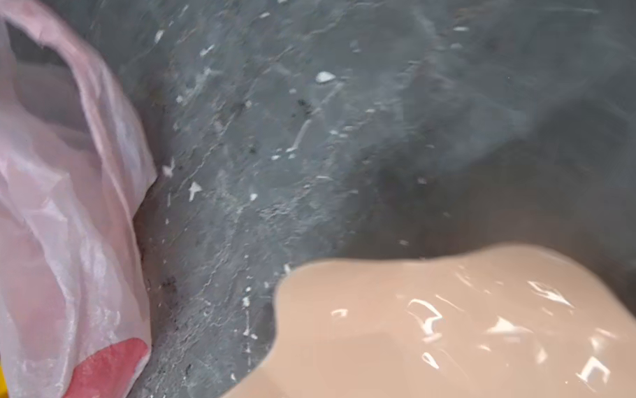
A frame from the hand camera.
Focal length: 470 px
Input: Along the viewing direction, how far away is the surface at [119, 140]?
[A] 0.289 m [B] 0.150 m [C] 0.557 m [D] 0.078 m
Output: A
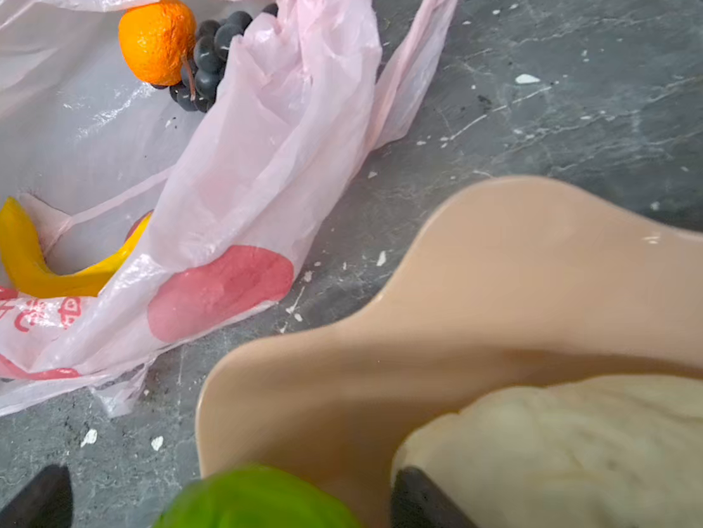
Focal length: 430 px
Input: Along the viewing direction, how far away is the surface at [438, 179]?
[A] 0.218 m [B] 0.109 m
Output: A
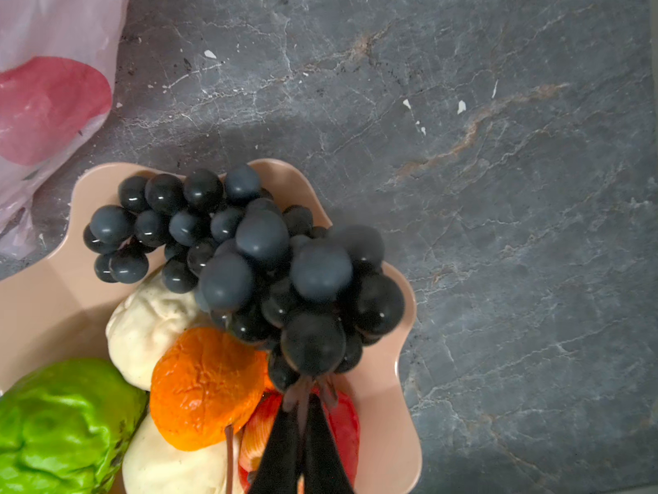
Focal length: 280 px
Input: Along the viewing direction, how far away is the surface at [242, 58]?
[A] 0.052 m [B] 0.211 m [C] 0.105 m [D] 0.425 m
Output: B
